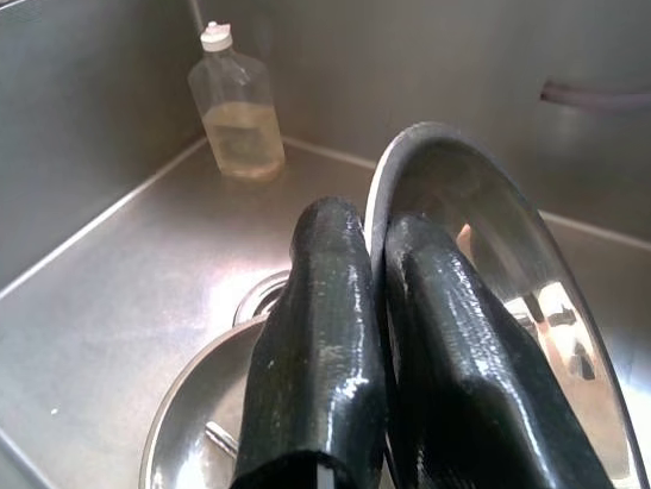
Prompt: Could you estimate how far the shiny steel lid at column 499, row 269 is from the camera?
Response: 0.202 metres

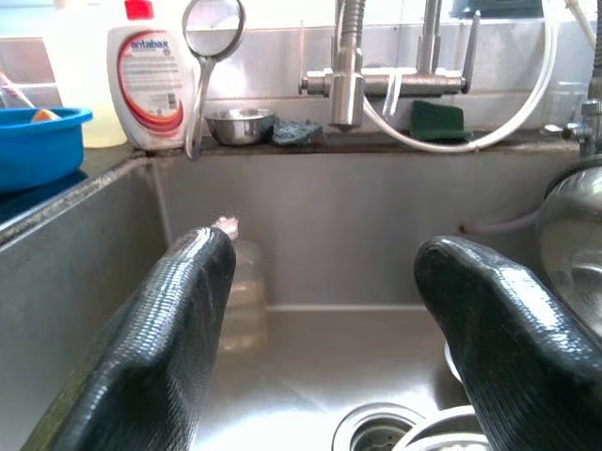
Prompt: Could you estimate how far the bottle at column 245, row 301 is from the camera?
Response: 0.437 metres

